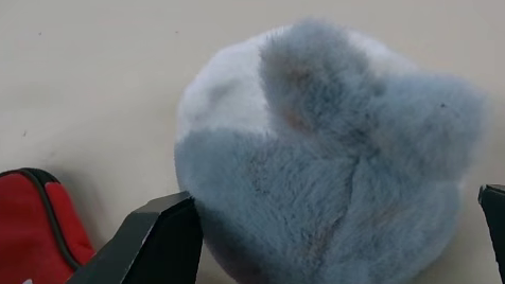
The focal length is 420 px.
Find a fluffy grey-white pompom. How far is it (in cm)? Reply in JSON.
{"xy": [321, 170], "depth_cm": 7.8}
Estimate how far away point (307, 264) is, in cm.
8.3
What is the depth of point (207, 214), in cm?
9.2
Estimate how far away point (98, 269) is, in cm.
6.5
